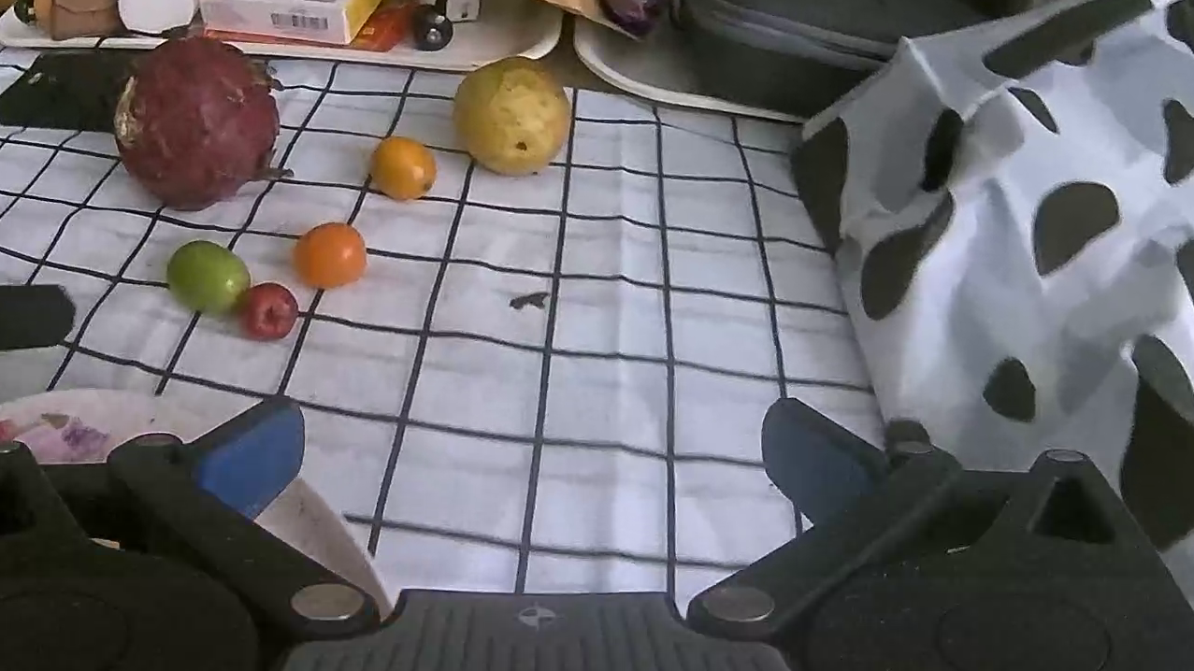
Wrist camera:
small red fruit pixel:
(x=271, y=310)
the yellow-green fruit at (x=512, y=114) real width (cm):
5.3
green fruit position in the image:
(x=208, y=276)
